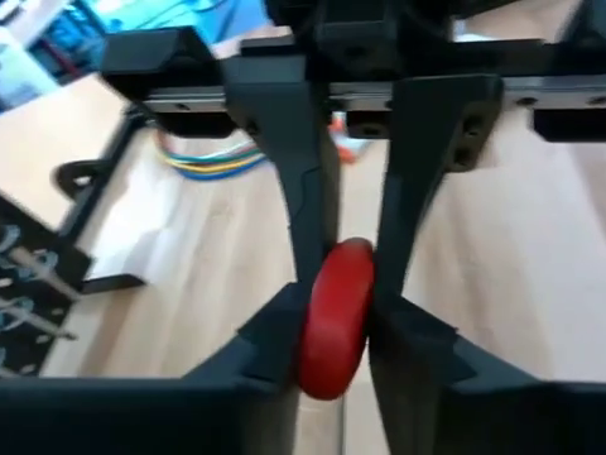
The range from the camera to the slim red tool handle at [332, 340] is 8.2 centimeters.
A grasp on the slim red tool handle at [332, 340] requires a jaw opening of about 1.2 centimeters.
